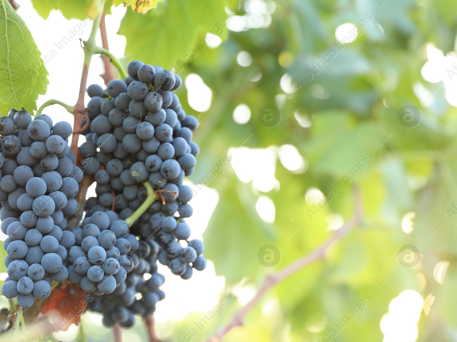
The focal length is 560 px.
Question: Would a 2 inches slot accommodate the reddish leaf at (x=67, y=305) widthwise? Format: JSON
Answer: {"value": true}

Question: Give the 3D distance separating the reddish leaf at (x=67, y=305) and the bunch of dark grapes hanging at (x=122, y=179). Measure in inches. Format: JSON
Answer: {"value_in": 4.0}

